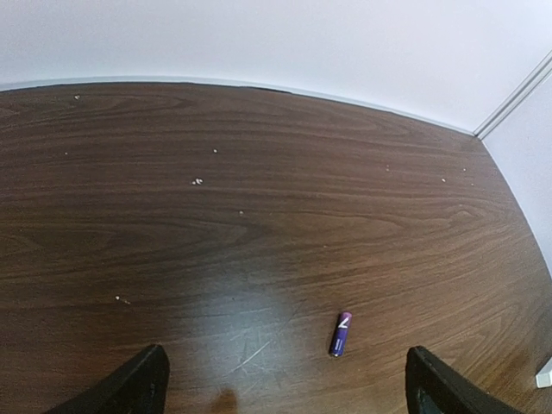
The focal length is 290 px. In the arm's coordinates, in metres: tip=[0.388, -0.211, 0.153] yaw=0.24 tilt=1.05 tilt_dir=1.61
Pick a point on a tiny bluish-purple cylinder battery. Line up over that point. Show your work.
Tiny bluish-purple cylinder battery: pixel (343, 323)
Where the gripper would land: (226, 376)
Offset right in the image ≈ 0.105 m
Offset up in the image ≈ 0.052 m
Image right, in the arm's axes = (cos(yaw), sin(yaw)) = (cos(0.24), sin(0.24)) = (0.971, 0.238)
Image up, in the arm's axes = (-sin(yaw), cos(yaw)) = (-0.238, 0.971)
Move = offset right × image right + offset up × image up = 0.105 × (0.971, 0.238) + 0.052 × (-0.238, 0.971) = (0.090, 0.075) m
Target = tip + move = (0.388, -0.211) + (0.090, 0.075) = (0.478, -0.136) m
Length of the move = √(0.090² + 0.075²) = 0.117 m
Lined up before the move (within 0.02 m)? 0.117 ≥ 0.02, so no
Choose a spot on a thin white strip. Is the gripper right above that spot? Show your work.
Thin white strip: pixel (178, 79)
Where the gripper would land: (226, 376)
Offset right in the image ≈ -0.117 m
Offset up in the image ≈ 0.362 m
Image right, in the arm's axes = (cos(yaw), sin(yaw)) = (cos(0.24), sin(0.24)) = (0.971, 0.238)
Image up, in the arm's axes = (-sin(yaw), cos(yaw)) = (-0.238, 0.971)
Move = offset right × image right + offset up × image up = -0.117 × (0.971, 0.238) + 0.362 × (-0.238, 0.971) = (-0.200, 0.324) m
Target = tip + move = (0.388, -0.211) + (-0.200, 0.324) = (0.188, 0.113) m
Length of the move = √((-0.200)² + 0.324²) = 0.381 m
Lined up (within 0.02 m)? 0.381 ≥ 0.02, so no
